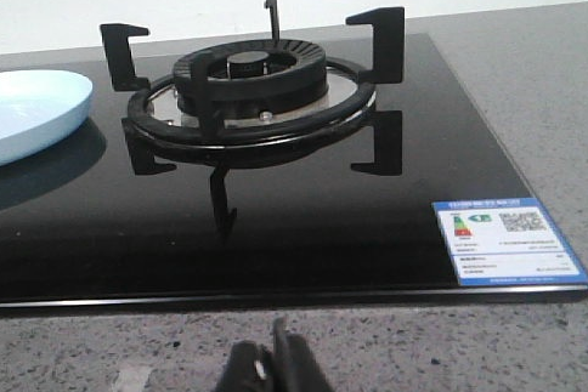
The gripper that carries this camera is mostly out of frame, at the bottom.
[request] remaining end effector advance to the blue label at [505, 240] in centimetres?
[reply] 13.2 centimetres.
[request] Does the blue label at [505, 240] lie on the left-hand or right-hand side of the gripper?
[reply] Right.
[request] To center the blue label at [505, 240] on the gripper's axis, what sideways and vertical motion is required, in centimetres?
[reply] 9.7 centimetres right, 2.3 centimetres down.
